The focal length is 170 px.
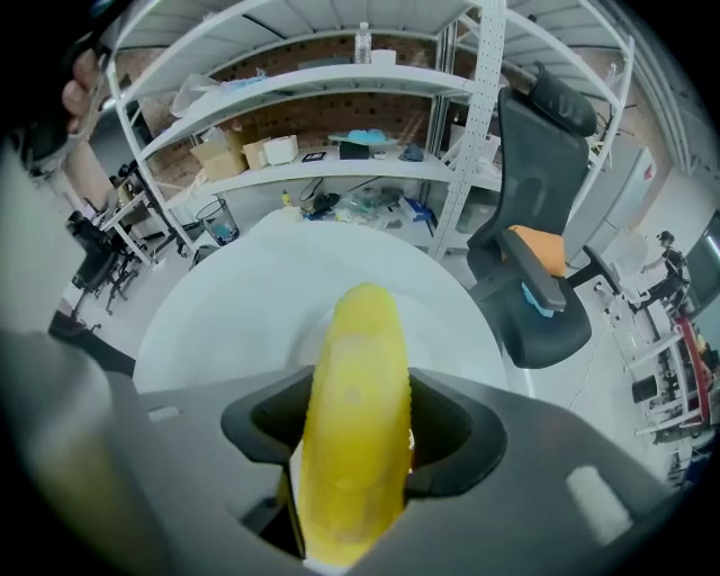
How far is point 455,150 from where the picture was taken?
649 mm

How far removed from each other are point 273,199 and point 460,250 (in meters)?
1.614

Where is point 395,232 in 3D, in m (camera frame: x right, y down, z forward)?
(0.210, -0.327, 1.021)

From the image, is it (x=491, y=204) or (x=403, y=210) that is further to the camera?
(x=403, y=210)

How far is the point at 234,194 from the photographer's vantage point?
4.129 ft

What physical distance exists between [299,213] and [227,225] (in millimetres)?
603

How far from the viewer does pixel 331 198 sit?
1.216 m

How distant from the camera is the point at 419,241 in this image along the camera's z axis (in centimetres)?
99.7

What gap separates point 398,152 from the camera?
818 millimetres

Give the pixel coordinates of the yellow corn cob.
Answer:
(356, 405)

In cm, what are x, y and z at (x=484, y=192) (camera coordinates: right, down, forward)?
(74.5, -55.8, 82.5)

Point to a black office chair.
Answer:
[542, 275]

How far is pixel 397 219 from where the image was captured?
108.4cm

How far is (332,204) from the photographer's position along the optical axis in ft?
3.919

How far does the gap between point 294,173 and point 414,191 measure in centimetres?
93.3

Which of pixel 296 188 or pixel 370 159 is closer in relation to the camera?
pixel 370 159

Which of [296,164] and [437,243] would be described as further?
[437,243]

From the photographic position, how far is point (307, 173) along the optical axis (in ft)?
2.303

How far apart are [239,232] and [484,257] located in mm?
1511
